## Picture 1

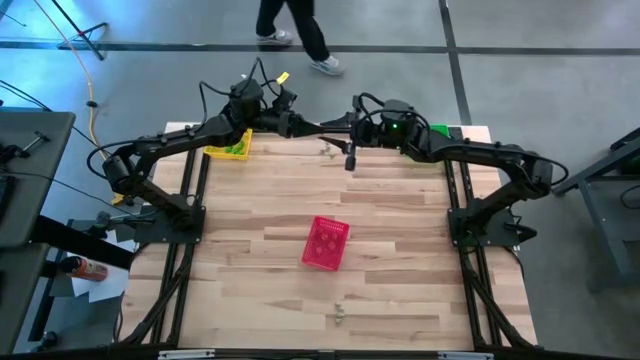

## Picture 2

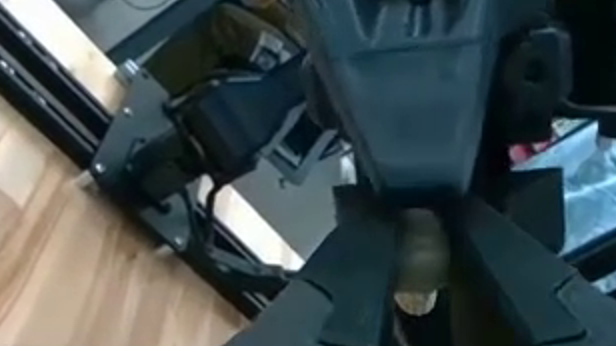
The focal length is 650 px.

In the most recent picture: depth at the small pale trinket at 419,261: 9.9 centimeters
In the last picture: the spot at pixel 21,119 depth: 58.7 centimeters
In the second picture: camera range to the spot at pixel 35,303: 50.0 centimeters
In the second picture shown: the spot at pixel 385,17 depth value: 14.0 centimeters
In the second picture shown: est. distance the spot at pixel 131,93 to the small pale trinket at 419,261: 66.3 centimeters
